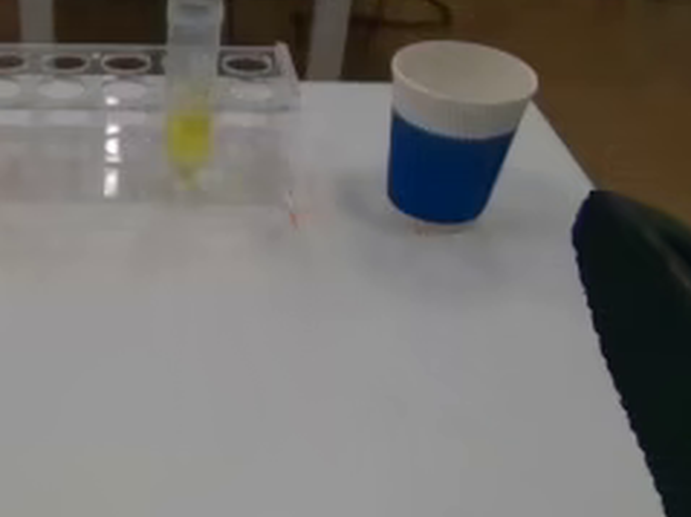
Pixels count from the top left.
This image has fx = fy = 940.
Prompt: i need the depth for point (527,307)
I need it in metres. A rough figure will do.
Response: About 0.54 metres.

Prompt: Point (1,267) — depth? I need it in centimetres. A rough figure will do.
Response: About 50 centimetres.

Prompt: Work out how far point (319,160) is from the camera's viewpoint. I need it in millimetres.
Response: About 636 millimetres.

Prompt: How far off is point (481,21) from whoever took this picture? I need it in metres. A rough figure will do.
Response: About 2.82 metres.

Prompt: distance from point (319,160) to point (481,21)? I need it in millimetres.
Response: About 2298 millimetres.

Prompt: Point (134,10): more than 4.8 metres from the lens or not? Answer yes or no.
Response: No.

